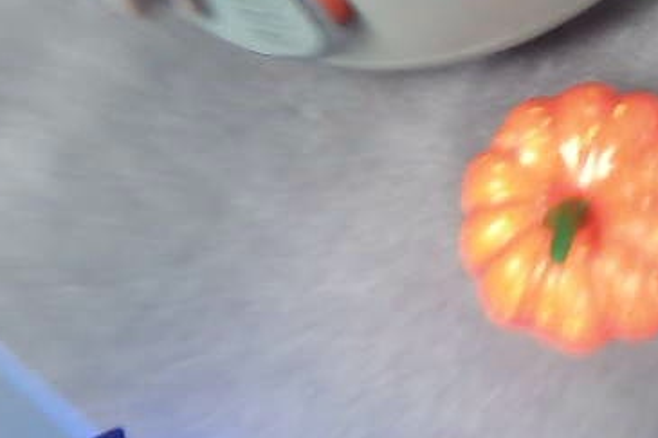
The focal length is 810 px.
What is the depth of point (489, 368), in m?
0.294
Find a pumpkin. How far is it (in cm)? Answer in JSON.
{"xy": [590, 235], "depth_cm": 24.0}
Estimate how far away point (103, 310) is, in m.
0.337
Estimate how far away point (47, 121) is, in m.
0.357
